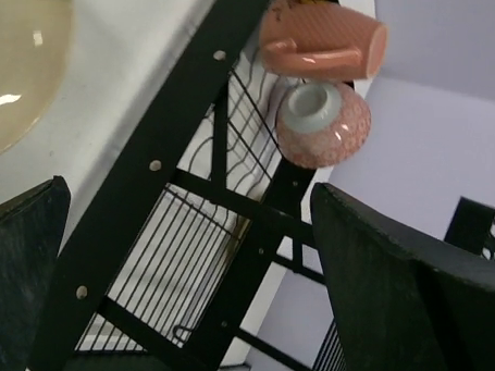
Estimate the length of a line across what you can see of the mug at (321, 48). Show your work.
Real span ≈ 7.3 cm
Edges: (317, 79), (329, 1)
Span in the image = √((329 − 317)² + (79 − 1)²) = 79 px
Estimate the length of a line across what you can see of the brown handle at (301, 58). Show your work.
Real span ≈ 8.6 cm
Edges: (264, 55), (360, 63)
Span in the image = √((360 − 264)² + (63 − 55)²) = 96 px
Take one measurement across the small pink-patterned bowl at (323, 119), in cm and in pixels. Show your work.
Real span ≈ 10.6 cm
Edges: (276, 125), (370, 125)
Span in the image = 370 − 276 = 94 px
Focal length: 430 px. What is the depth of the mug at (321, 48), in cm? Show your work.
Depth = focal length × real span / span in the image = 430 × 7.3 / 79 = 39.7 cm
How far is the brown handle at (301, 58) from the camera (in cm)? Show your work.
Depth = focal length × real span / span in the image = 430 × 8.6 / 96 = 38.5 cm
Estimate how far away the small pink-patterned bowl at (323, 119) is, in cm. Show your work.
Depth = focal length × real span / span in the image = 430 × 10.6 / 94 = 48.5 cm
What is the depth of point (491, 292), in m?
0.055
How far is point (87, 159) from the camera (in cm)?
31.8
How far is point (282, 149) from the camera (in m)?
0.522
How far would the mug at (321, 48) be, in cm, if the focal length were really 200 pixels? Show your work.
Depth = focal length × real span / span in the image = 200 × 7.3 / 79 = 18.5 cm
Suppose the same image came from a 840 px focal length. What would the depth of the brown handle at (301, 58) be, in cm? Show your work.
Depth = focal length × real span / span in the image = 840 × 8.6 / 96 = 75.2 cm
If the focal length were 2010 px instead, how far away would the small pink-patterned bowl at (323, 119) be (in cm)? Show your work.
Depth = focal length × real span / span in the image = 2010 × 10.6 / 94 = 226.7 cm
